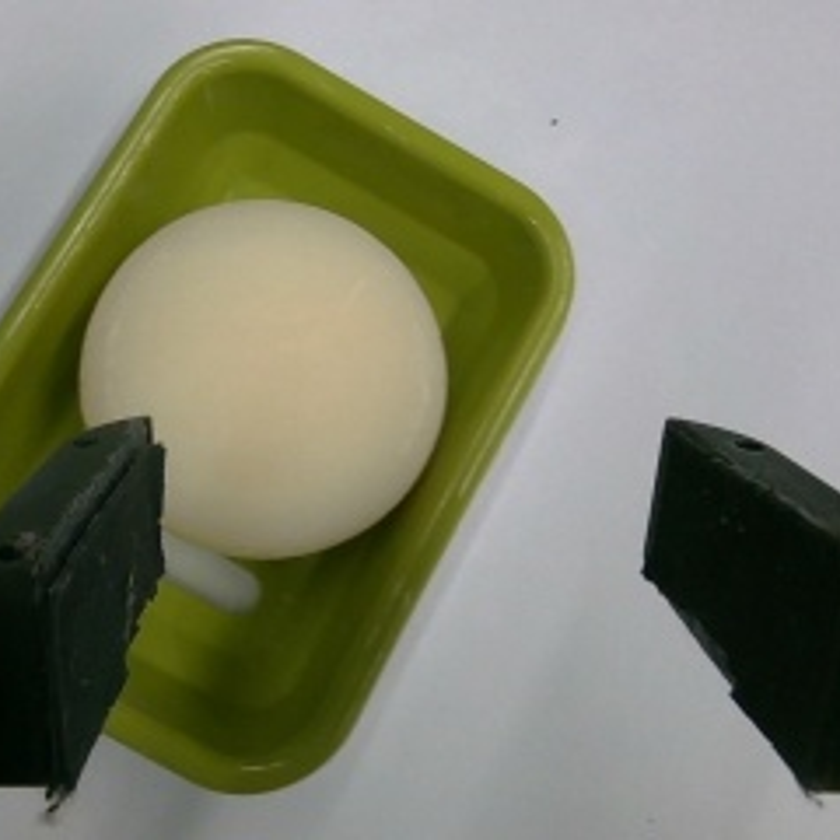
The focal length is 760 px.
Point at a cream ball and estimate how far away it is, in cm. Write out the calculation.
Position in the image: (264, 341)
Edge pixels: (161, 229), (376, 518)
Size in the image = sqrt((376 - 161)^2 + (518 - 229)^2) = 360 px
Real size: about 6.4 cm
Distance = focal length * real size / size in the image = 760 * 6.4 / 360 = 13.5 cm
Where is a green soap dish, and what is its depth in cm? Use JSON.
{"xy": [239, 708], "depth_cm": 15.5}
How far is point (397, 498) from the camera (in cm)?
14.2
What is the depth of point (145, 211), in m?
0.154
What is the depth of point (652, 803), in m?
0.176
